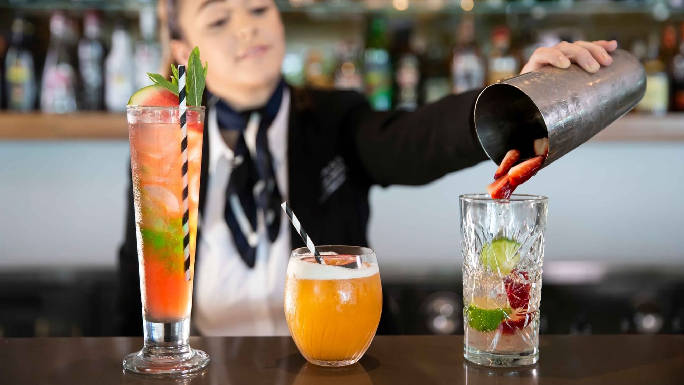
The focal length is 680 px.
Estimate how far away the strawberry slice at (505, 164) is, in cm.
85.4
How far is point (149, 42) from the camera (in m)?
2.20
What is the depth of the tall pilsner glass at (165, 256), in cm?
73.4
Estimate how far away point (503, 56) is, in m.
2.25
